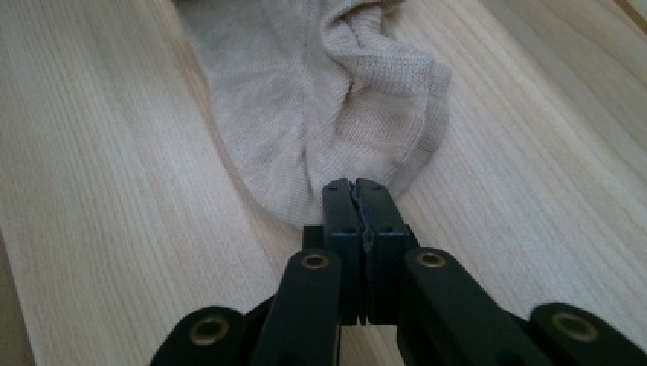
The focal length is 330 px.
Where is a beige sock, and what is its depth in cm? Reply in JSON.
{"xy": [328, 109], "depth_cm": 11.0}
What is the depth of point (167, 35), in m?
0.14
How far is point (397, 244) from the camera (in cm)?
6.6
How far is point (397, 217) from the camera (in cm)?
7.2
